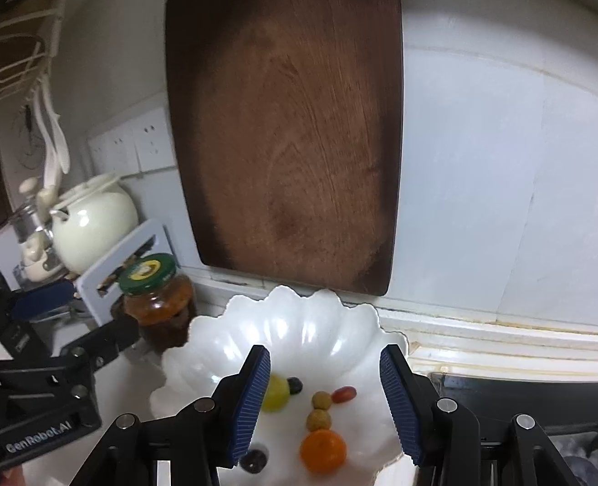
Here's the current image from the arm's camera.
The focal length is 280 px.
Question: Find out if the spot at (107, 229) is farther than 70 centimeters from the camera
Return a boolean.
Answer: false

Question: How far off is the spot at (243, 121) from whoever took this picture in centimeters? Leave out the unit.
Answer: 27.2

Question: In this image, is the spot at (383, 477) over 50 centimeters away from the camera? Return a boolean.
Answer: false

